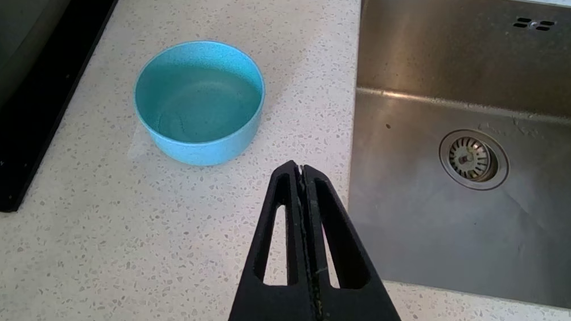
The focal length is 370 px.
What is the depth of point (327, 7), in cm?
41.3
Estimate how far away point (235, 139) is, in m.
0.289
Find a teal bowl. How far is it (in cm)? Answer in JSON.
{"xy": [198, 87], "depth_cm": 34.8}
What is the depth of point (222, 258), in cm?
29.2
